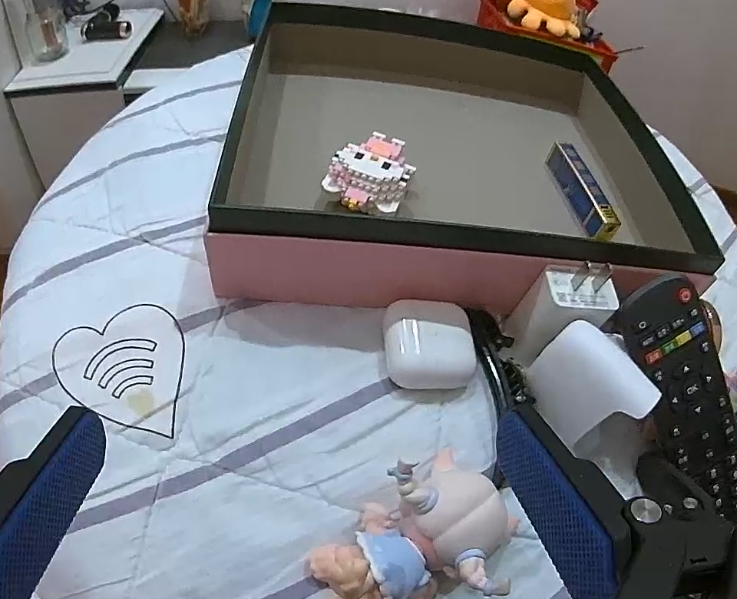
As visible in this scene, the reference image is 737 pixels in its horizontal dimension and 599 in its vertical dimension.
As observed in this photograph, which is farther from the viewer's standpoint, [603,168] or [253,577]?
[603,168]

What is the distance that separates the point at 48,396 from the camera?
173 millimetres

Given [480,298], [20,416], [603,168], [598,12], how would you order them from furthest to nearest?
[598,12]
[603,168]
[480,298]
[20,416]

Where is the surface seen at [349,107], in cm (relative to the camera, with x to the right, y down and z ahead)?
(-1.1, -13.8, 32.3)

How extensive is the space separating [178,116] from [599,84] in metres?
0.34

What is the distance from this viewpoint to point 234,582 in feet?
0.49

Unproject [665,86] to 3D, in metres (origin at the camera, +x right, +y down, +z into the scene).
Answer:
(1.040, -0.682, 1.251)

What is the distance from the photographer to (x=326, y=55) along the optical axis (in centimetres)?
34.0

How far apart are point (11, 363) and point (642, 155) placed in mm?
411

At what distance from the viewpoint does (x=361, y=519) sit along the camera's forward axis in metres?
0.17

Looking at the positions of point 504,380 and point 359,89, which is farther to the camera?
point 359,89

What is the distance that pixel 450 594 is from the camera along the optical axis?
160 millimetres

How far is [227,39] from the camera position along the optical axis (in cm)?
96.9

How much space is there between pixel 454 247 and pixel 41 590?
0.742ft

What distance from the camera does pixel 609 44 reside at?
1137 mm

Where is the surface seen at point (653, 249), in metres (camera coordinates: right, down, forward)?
(0.146, -0.022, 0.208)

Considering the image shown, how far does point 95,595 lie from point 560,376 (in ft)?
0.70

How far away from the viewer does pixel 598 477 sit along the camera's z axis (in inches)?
3.25

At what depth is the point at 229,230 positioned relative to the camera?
0.19m

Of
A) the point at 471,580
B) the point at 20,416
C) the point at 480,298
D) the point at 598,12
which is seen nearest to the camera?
the point at 471,580

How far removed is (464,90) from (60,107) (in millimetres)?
909

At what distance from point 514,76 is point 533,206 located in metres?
0.14
